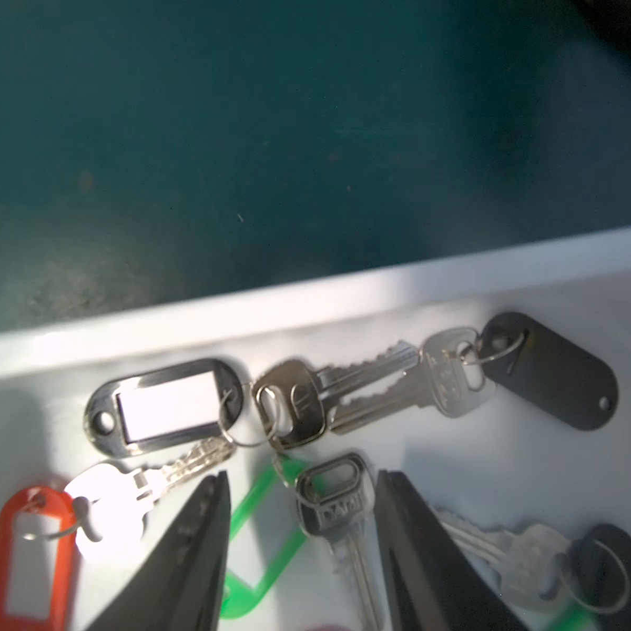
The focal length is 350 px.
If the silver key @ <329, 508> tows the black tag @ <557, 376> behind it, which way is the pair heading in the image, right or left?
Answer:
left
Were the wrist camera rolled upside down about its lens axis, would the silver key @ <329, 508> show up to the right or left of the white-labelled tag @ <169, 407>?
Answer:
left
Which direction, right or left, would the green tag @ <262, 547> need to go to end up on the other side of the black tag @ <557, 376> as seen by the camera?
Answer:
right
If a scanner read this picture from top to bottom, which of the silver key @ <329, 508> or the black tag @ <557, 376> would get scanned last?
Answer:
the silver key
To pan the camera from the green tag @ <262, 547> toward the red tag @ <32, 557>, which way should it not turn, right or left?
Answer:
right
